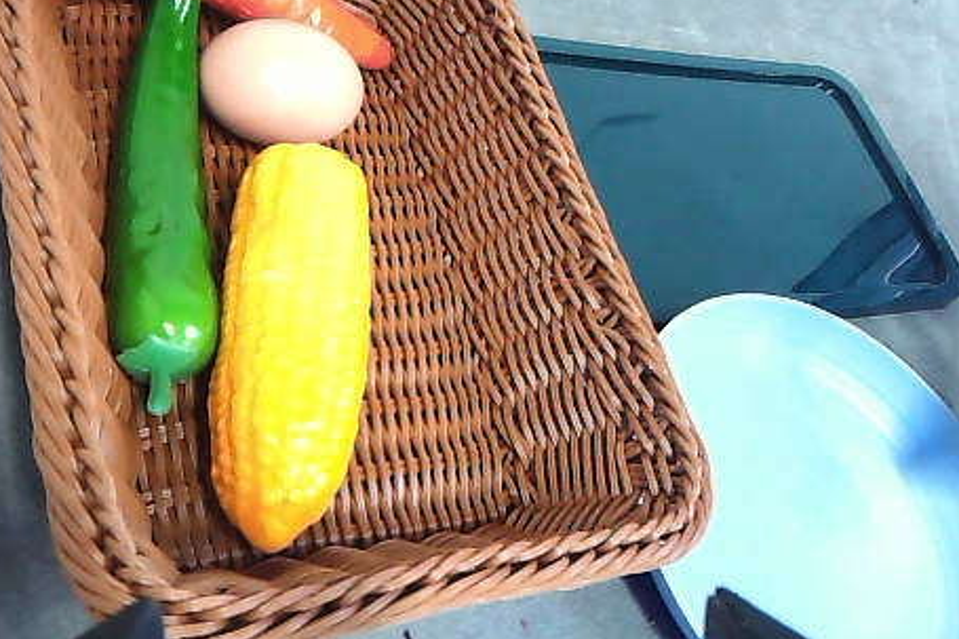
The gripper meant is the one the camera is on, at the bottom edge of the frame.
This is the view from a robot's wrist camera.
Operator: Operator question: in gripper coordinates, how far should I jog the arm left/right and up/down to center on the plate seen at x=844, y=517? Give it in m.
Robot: Right: 0.174 m, then down: 0.126 m
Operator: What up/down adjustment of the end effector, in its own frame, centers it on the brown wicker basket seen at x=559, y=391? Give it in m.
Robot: Down: 0.048 m
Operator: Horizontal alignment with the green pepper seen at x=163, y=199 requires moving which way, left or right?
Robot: Left
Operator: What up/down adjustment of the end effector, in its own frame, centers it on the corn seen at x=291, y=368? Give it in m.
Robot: Down: 0.020 m
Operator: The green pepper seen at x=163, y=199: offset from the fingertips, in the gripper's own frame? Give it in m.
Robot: Left: 0.087 m, then up: 0.022 m, then forward: 0.197 m
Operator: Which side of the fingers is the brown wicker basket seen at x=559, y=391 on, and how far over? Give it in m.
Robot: Right: 0.042 m
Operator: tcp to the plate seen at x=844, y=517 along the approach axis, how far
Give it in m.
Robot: About 0.263 m
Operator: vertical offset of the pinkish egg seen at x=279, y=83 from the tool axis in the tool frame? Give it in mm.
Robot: Up: 54 mm
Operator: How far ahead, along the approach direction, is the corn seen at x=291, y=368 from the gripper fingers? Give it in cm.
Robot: About 15.7 cm
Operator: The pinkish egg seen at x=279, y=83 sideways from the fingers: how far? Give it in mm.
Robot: Left: 57 mm
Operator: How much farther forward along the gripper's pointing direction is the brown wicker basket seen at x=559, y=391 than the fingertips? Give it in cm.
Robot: About 21.2 cm
